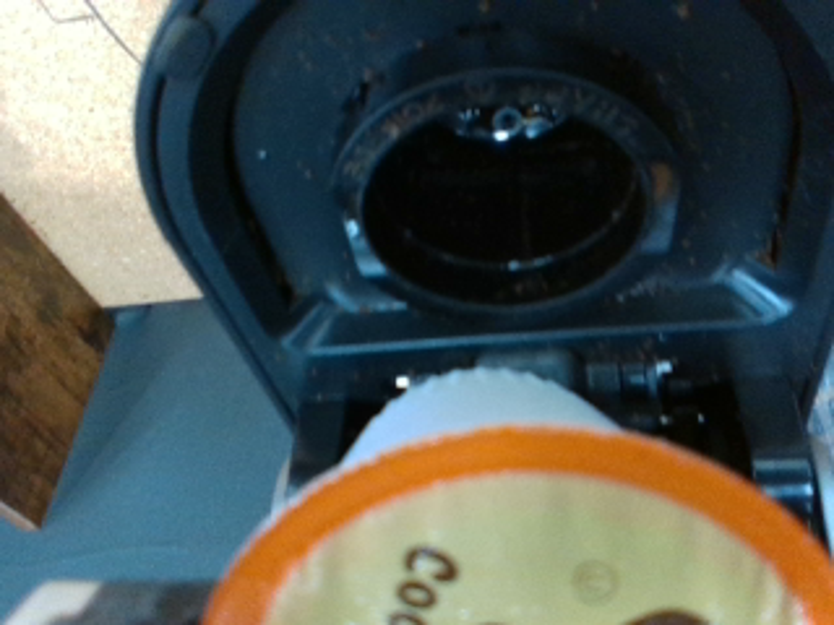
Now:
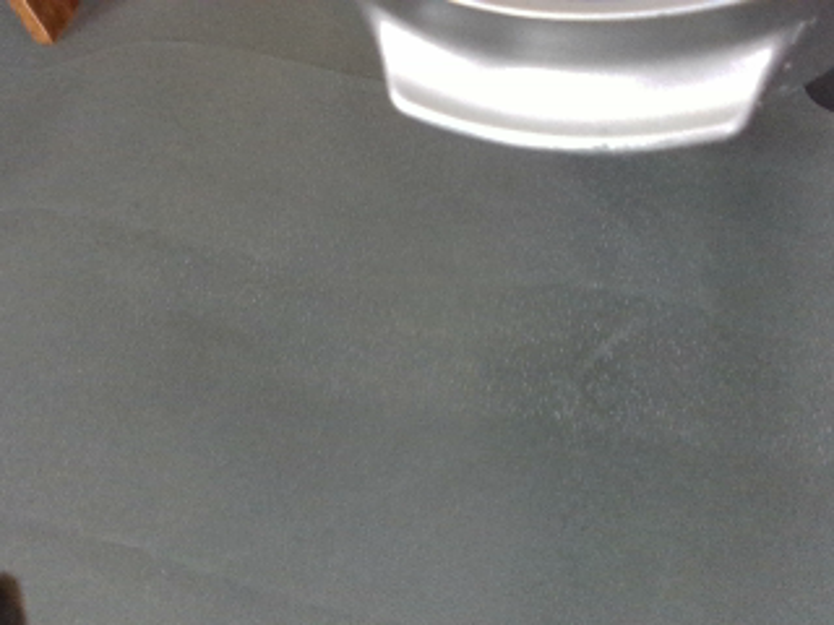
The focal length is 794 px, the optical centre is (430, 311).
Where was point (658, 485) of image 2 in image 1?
out of view
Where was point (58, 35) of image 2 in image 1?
[43, 520]
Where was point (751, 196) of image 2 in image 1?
out of view
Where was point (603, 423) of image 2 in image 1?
out of view
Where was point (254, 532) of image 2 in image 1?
out of view
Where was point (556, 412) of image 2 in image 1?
out of view
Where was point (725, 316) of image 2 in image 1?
out of view
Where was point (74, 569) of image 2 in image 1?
out of view
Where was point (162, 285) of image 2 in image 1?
out of view
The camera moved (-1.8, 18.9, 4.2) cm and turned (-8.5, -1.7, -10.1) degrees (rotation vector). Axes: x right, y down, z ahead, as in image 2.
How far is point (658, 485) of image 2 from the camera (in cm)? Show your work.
Same point in image 1: out of view, so can't triangulate
Depth by eye ≈ 29.5 cm
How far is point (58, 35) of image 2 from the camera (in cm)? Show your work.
Same point in image 1: (43, 520)
Lens distortion: small
With the camera's turn undone = (43, 520) rotated by (8.5, 1.7, 10.1) degrees = (60, 331)
Disparity in y = 331 - 35 = 296 px
Pixels from centre = 331 - 311 = 20 px
Depth = (focal length · move down - pixels from centre · move ahead) / disparity = (794 · 18.9 - 20 · 4.2) / 296 = (15006.6 - 84) / 296 = 14922.6 / 296 = 50.4 cm
